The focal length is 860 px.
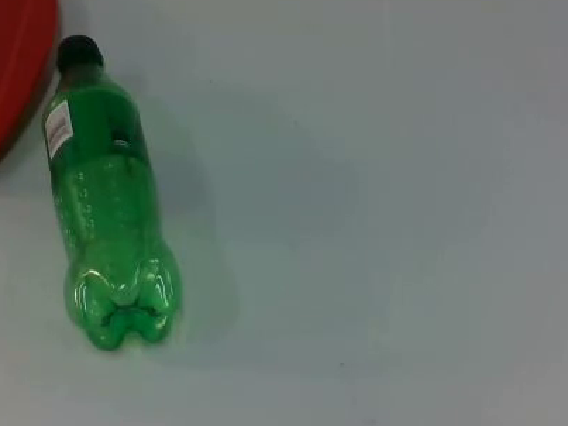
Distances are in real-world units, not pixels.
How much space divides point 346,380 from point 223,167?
0.590 ft

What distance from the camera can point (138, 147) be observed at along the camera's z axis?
50.8cm

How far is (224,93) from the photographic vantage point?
0.623m

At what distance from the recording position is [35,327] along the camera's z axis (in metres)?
0.476

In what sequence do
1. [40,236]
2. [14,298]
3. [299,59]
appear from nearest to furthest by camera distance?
[14,298]
[40,236]
[299,59]

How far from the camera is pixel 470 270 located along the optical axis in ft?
1.693

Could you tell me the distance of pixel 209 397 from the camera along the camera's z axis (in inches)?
17.65

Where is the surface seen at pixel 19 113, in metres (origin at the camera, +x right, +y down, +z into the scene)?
(-0.180, -0.068, 0.583)

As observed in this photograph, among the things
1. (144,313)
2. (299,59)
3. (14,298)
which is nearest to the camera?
(144,313)

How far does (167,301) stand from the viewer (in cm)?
45.3

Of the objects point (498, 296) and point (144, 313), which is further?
point (498, 296)

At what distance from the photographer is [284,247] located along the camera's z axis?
1.717 ft

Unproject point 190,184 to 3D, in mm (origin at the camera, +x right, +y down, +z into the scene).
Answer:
(-61, -19, 559)

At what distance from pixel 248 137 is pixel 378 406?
22.2 cm

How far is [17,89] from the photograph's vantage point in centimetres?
60.4

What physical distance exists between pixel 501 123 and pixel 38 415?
36.4 cm

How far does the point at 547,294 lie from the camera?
0.505 metres

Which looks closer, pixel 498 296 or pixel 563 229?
pixel 498 296

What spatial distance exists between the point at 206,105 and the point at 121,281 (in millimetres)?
206

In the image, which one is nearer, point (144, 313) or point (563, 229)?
point (144, 313)

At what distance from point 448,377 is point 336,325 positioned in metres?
0.067

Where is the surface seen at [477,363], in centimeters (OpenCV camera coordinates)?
(10.5, 8.2, 47.0)

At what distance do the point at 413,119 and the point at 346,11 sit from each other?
134 millimetres
